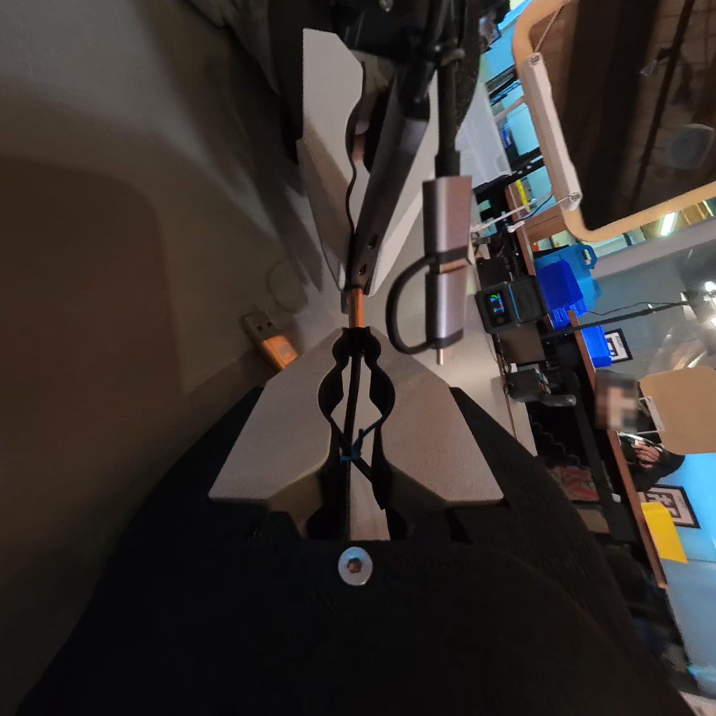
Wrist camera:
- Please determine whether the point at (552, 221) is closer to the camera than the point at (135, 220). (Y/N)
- N
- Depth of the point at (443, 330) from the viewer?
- Around 9.4cm.
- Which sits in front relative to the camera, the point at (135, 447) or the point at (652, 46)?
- The point at (135, 447), I think.
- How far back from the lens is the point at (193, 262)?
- I'd estimate 11.8cm.
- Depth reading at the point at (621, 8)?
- The camera is 267.7cm from the point at (621, 8).
